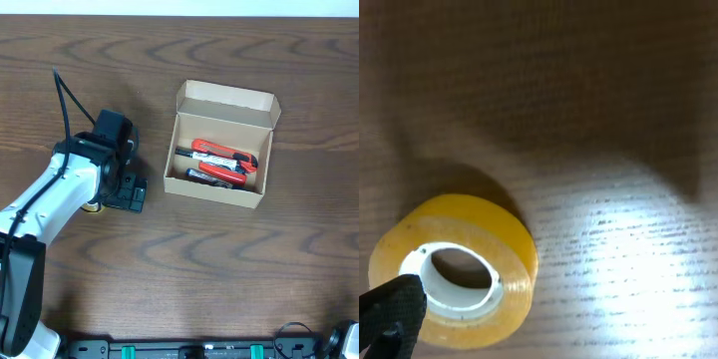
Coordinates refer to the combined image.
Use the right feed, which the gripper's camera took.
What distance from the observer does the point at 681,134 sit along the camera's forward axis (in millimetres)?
106

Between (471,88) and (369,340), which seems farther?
(471,88)

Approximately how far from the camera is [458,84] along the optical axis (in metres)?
0.111

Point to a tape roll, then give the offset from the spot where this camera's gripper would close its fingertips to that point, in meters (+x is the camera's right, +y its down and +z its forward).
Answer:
(458, 228), offset (-0.035, -0.018, 0.011)

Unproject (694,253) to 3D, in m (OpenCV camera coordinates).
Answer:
(0.061, 0.029, 0.120)

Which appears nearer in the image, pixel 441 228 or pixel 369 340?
pixel 369 340

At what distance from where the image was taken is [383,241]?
113 mm

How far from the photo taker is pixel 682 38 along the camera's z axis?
97mm

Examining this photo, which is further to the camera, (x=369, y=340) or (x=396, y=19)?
(x=396, y=19)

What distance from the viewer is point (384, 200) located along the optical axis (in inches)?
5.07

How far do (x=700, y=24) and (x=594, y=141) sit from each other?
4.9 cm

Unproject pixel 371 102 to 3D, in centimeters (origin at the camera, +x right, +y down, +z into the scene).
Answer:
(-5.6, -2.6, 11.7)

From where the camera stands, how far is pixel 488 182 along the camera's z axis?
0.397ft

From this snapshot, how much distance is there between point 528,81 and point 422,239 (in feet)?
0.202

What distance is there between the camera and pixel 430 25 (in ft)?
0.347

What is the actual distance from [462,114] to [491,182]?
2.6cm

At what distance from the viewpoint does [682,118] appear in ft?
0.343

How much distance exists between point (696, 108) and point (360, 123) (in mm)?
116
